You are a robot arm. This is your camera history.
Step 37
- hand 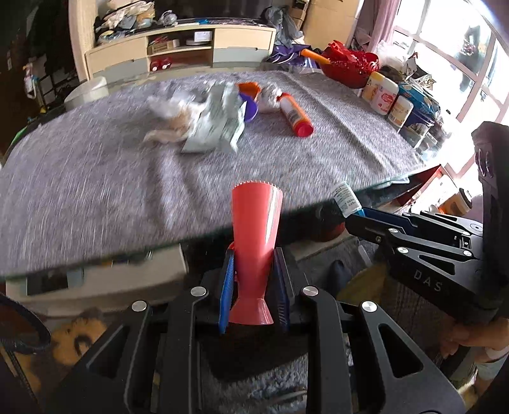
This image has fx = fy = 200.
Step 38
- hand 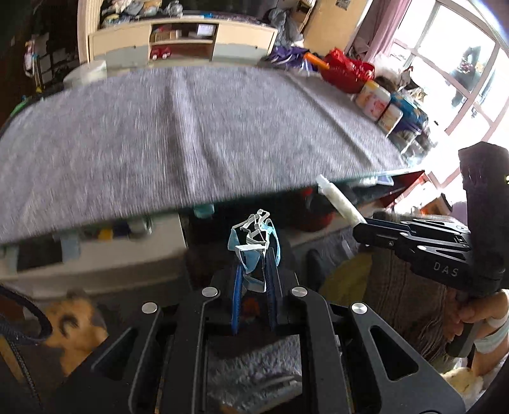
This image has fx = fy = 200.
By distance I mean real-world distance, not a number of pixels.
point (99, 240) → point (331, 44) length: 217.1 centimetres
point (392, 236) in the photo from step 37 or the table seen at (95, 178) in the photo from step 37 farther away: the table seen at (95, 178) in the photo from step 37
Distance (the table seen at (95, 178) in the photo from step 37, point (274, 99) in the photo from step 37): 27.0 centimetres
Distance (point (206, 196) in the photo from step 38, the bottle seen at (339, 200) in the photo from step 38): 12.7 centimetres
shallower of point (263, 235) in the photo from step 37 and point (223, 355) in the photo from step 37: point (263, 235) in the photo from step 37
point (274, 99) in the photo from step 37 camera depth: 26.4 centimetres
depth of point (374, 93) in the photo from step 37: 41.2 centimetres
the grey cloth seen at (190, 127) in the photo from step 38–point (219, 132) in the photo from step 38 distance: 4.0 centimetres
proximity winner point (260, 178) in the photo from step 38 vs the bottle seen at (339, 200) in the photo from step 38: the bottle seen at (339, 200) in the photo from step 38
